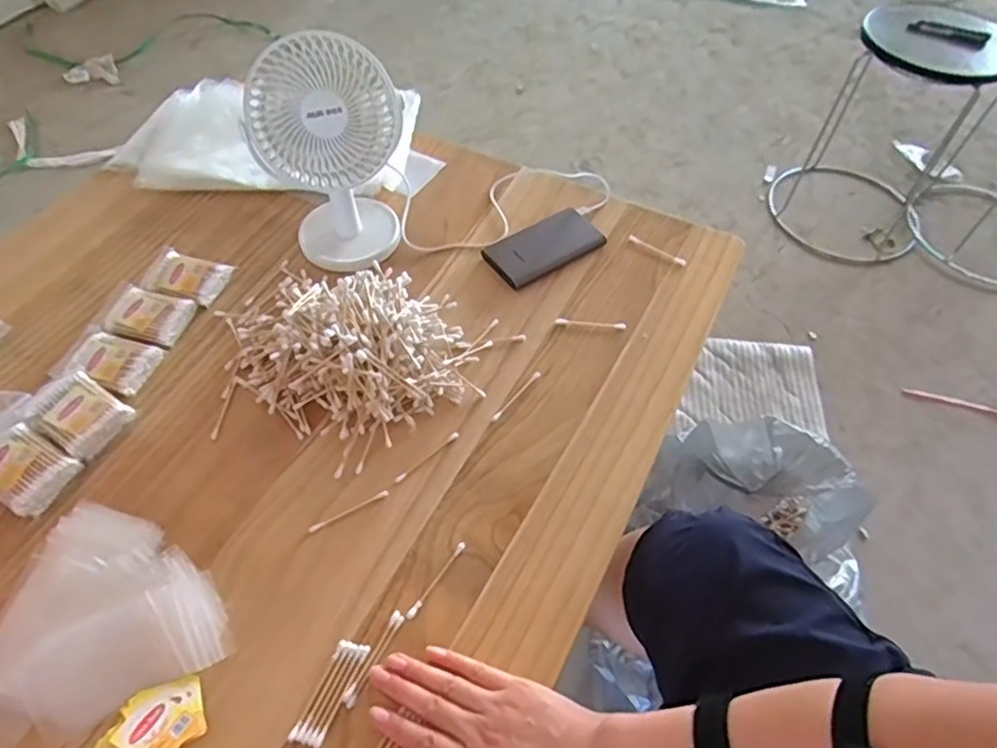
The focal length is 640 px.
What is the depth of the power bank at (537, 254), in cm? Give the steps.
Endpoints: (495, 271), (590, 221)
Actual span ~ 12.3 cm
Apparent span = sqrt((590 - 495)**2 + (271 - 221)**2) = 107 px
Distance from the camera = focal length * actual span / apparent span = 640 * 12.3 / 107 = 73.6 cm
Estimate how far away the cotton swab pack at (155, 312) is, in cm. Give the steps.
Endpoints: (112, 304), (188, 325)
Actual span ~ 8.2 cm
Apparent span = sqrt((188 - 112)**2 + (325 - 304)**2) = 79 px
Distance from the camera = focal length * actual span / apparent span = 640 * 8.2 / 79 = 66.4 cm
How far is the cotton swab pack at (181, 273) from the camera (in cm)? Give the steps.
Endpoints: (148, 267), (223, 290)
Actual span ~ 8.5 cm
Apparent span = sqrt((223 - 148)**2 + (290 - 267)**2) = 78 px
Distance from the camera = focal length * actual span / apparent span = 640 * 8.5 / 78 = 69.7 cm
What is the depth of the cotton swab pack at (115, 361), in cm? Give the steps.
Endpoints: (50, 375), (166, 352)
Actual span ~ 11.6 cm
Apparent span = sqrt((166 - 50)**2 + (375 - 352)**2) = 118 px
Distance from the camera = focal length * actual span / apparent span = 640 * 11.6 / 118 = 62.9 cm
